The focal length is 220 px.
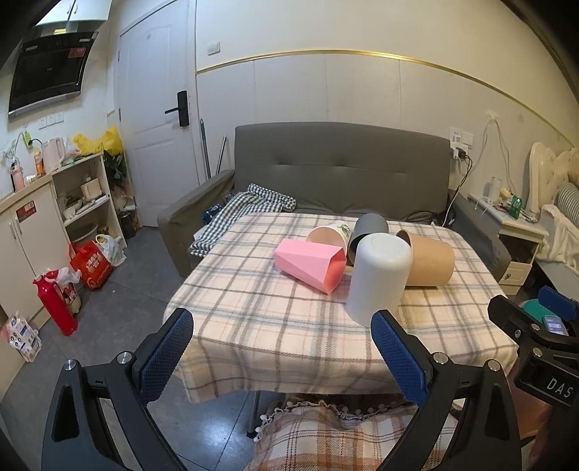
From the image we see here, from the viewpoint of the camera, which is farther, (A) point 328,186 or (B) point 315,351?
(A) point 328,186

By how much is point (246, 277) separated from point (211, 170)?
1181 mm

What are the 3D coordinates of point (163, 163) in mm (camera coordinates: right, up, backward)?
(-883, 629, -1410)

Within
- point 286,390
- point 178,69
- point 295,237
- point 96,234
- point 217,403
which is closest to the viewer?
point 286,390

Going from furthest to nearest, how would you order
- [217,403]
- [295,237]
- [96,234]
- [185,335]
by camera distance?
[96,234], [217,403], [295,237], [185,335]

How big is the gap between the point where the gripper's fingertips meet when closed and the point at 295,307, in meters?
0.169

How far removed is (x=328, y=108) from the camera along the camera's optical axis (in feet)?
3.208

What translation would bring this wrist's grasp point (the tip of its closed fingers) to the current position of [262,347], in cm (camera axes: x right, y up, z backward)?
(-2.2, -8.0, -10.6)

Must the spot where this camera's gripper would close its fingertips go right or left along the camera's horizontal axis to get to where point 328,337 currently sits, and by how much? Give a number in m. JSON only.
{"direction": "right", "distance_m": 0.056}

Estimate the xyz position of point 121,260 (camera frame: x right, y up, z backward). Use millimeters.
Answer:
(-1173, -94, -1323)

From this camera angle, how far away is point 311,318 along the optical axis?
273 millimetres

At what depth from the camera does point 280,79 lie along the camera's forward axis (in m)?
0.949

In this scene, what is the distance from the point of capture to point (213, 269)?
0.370 m

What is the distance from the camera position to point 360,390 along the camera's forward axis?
0.751ft

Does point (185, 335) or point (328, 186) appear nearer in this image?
point (185, 335)

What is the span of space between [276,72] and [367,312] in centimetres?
124.3

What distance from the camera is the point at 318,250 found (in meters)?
0.304

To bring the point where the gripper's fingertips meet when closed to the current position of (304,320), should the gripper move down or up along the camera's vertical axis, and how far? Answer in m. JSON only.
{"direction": "down", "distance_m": 0.057}

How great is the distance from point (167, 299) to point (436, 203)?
1.463m

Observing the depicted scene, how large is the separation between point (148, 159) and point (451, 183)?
2062 mm

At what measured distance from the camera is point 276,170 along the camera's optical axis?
3.594 ft

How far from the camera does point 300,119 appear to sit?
41.22 inches

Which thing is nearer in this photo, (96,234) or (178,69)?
(178,69)

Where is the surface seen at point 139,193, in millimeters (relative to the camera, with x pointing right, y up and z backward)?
(-1248, 475, -1627)

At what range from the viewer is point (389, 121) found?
91.6cm

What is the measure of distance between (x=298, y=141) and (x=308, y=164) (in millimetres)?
131

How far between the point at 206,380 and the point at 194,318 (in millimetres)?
100
